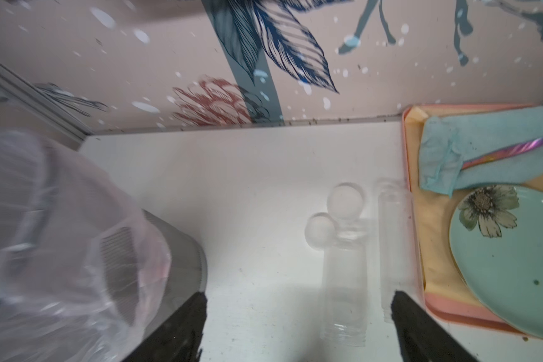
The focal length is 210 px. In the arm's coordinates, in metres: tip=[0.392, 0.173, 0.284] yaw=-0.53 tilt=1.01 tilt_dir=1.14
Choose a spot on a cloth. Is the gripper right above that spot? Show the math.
Cloth: pixel (458, 138)
Where the gripper would land: (325, 313)
Error right in the picture ≈ 0.265 m
Error up in the picture ≈ 0.269 m
Picture right, in the arm's axes = (cos(yaw), sin(yaw)) = (cos(-0.53), sin(-0.53)) = (0.863, -0.506)
Picture up, in the arm's axes = (-sin(yaw), cos(yaw)) = (0.506, 0.863)
Move = error right × picture right + error up × picture up = 0.265 × (0.863, -0.506) + 0.269 × (0.506, 0.863) = (0.365, 0.098) m
New position = tip + move = (0.392, 0.173) + (0.365, 0.098) = (0.757, 0.271) m
Length of the move = √(0.365² + 0.098²) = 0.378 m
Lined up (within 0.02 m)? 0.378 ≥ 0.02, so no
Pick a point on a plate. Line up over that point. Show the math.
Plate: pixel (523, 242)
Where the gripper would land: (325, 313)
Error right in the picture ≈ 0.300 m
Error up in the picture ≈ 0.088 m
Picture right, in the arm's axes = (cos(yaw), sin(yaw)) = (cos(-0.53), sin(-0.53)) = (0.863, -0.506)
Picture up, in the arm's axes = (-sin(yaw), cos(yaw)) = (0.506, 0.863)
Move = error right × picture right + error up × picture up = 0.300 × (0.863, -0.506) + 0.088 × (0.506, 0.863) = (0.303, -0.076) m
New position = tip + move = (0.392, 0.173) + (0.303, -0.076) = (0.695, 0.097) m
Length of the move = √(0.303² + (-0.076)²) = 0.312 m
Lined up already (within 0.02 m)? 0.312 ≥ 0.02, so no
